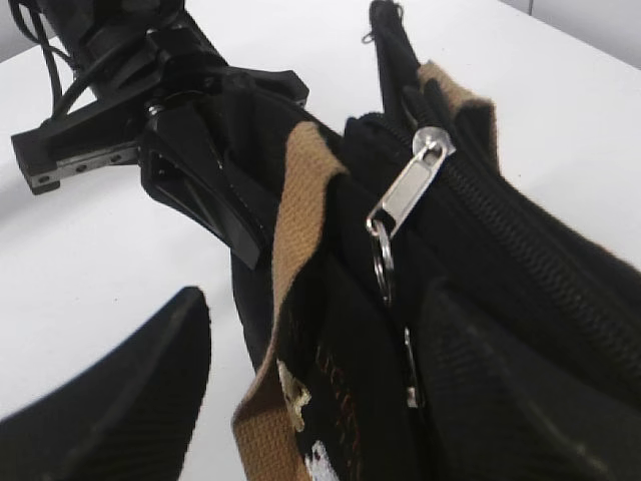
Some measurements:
Query: Say which is more distant from the camera: the point at <199, 86> or the point at <370, 331>.
Result: The point at <199, 86> is the farther one.
Query: Is the point at <87, 367> farther from the camera than the point at <21, 292>, or is it the other way around?
Result: I think the point at <21, 292>.
Query: 50 centimetres — is the point at <294, 441> closer than that to the camera?
Result: Yes
Query: Not the pixel distance, the real one: how far is the point at <370, 331> from the point at <572, 32>, in cm?
Result: They're about 44 centimetres apart.
Query: Tell me which of the point at <622, 311> and the point at <572, 32> is more distant from the lens.
Result: The more distant is the point at <572, 32>.
